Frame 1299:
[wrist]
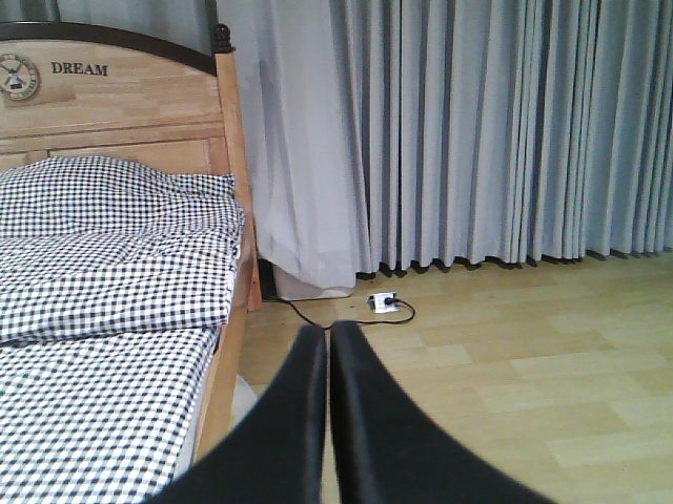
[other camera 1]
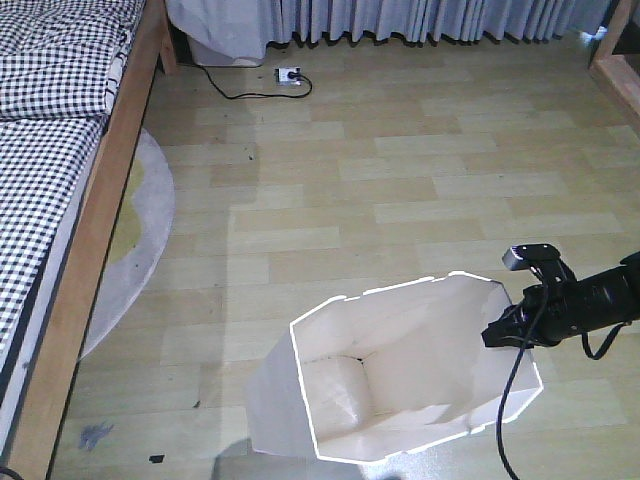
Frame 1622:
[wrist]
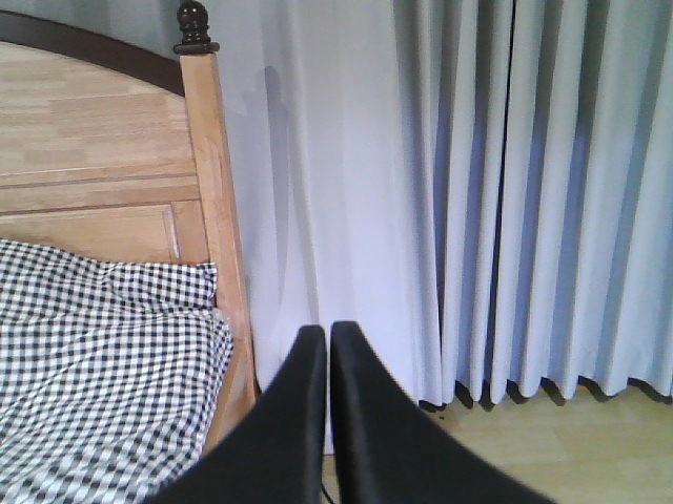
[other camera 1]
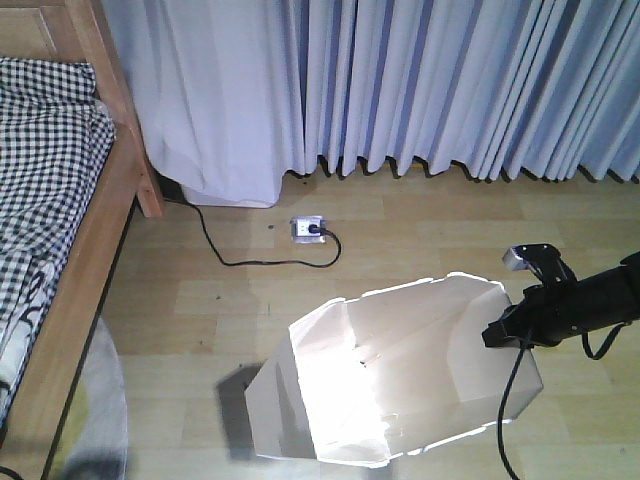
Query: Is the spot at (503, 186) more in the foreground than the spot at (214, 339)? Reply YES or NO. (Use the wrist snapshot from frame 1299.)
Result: NO
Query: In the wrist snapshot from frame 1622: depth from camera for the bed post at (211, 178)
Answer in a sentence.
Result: It's about 1.09 m away.
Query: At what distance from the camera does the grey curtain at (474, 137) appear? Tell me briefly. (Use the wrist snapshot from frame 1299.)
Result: Depth: 2.29 m.
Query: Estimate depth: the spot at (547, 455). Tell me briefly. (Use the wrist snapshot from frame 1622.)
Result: 1.32 m, roughly.
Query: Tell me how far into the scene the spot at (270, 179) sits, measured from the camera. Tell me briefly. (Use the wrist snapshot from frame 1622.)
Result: Roughly 1.25 m from the viewpoint.
